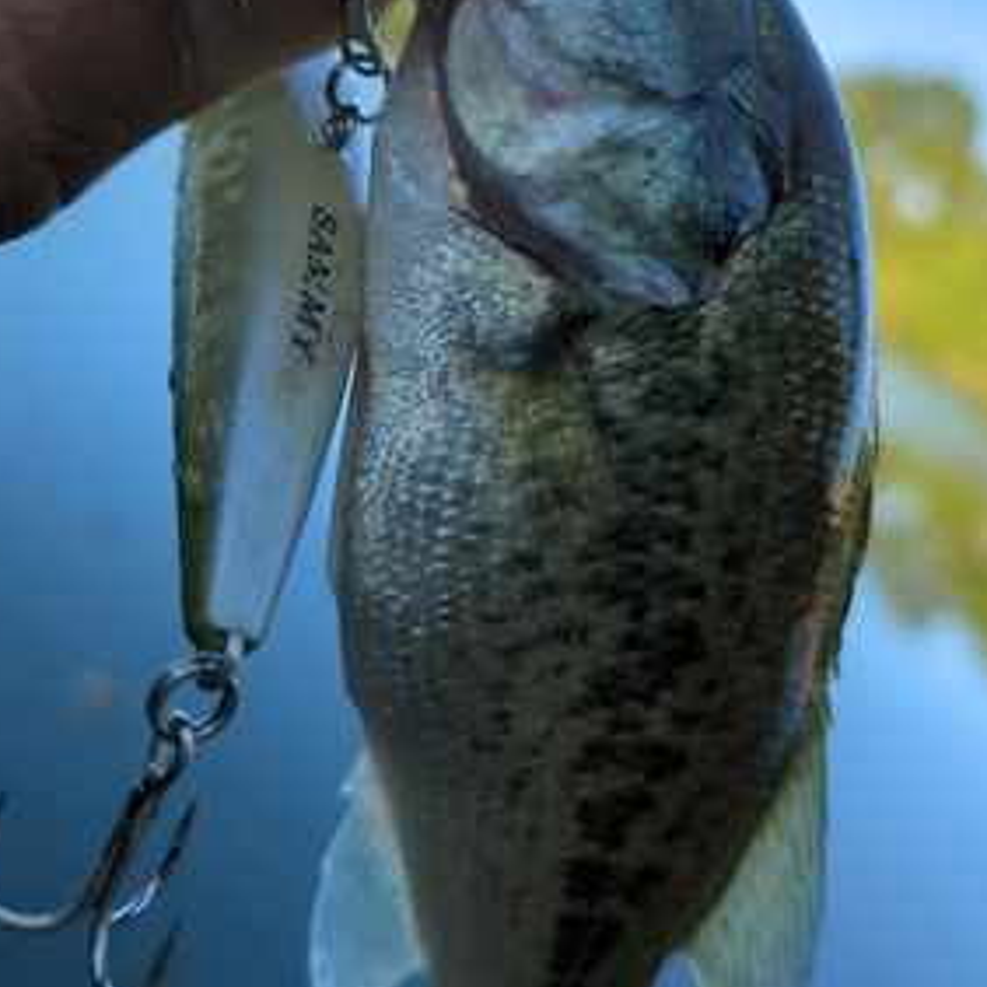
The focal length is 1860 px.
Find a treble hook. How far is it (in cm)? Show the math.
Location: (124, 834)
Edge pixels: (92, 981), (232, 638)
Apparent size = sqrt((232 - 92)^2 + (981 - 638)^2) = 370 px
Real size: about 2.9 cm
Depth = focal length * real size / apparent size = 1860 * 2.9 / 370 = 14.6 cm
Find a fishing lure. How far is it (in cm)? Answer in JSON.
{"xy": [236, 411], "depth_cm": 14.6}
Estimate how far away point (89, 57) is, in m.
0.145
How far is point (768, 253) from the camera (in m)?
0.154
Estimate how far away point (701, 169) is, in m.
0.152
